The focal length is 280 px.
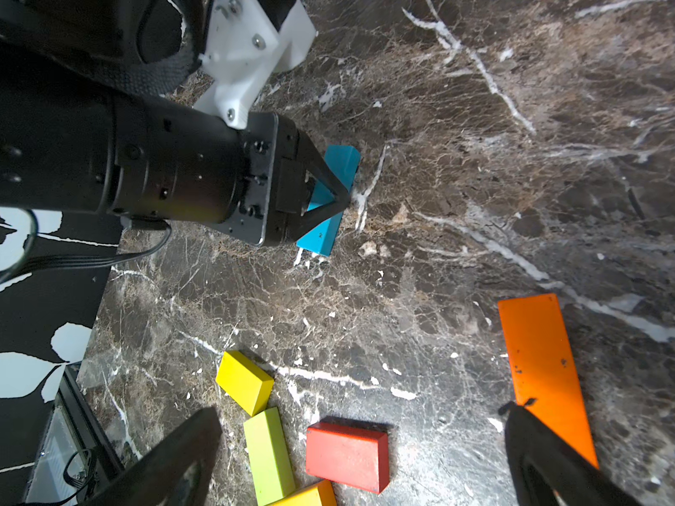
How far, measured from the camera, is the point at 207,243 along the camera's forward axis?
1.195 feet

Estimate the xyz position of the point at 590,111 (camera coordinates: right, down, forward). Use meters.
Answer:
(0.150, -0.078, 0.159)

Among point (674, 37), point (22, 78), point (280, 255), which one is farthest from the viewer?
point (280, 255)

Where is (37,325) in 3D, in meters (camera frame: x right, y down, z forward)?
(-0.508, 0.115, 0.517)

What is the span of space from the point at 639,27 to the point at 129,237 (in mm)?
634

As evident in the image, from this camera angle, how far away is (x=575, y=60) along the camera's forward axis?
0.554 ft

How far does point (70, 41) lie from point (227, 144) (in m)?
0.067

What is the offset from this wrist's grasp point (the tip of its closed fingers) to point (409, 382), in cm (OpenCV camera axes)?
(4.3, 3.0, 9.6)

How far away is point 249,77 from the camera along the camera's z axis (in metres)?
0.164

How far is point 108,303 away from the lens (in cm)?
50.2

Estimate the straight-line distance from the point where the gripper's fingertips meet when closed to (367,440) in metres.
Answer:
0.111

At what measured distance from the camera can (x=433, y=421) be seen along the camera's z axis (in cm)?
17.6

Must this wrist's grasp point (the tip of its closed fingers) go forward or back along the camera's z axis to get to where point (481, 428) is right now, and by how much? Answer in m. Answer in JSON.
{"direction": "forward", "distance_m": 0.066}

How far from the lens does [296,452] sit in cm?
23.2

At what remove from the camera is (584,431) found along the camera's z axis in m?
0.124

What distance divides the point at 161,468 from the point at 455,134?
0.228 meters

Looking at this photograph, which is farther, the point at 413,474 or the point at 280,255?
the point at 280,255

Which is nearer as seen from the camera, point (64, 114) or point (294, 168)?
point (64, 114)

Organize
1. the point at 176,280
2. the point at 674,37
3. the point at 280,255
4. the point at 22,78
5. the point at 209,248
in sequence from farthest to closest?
the point at 176,280 > the point at 209,248 > the point at 280,255 > the point at 674,37 > the point at 22,78

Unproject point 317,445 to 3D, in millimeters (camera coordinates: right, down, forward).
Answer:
(-14, 131, 204)

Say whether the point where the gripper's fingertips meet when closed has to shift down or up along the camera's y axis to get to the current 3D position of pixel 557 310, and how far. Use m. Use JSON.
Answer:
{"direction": "up", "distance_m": 0.025}

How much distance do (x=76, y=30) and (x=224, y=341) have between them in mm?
267

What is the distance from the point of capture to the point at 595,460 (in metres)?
0.121

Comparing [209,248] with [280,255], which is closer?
[280,255]

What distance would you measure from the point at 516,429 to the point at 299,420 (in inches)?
7.68

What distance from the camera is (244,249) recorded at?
32.1 cm

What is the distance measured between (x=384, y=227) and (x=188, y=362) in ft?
0.907
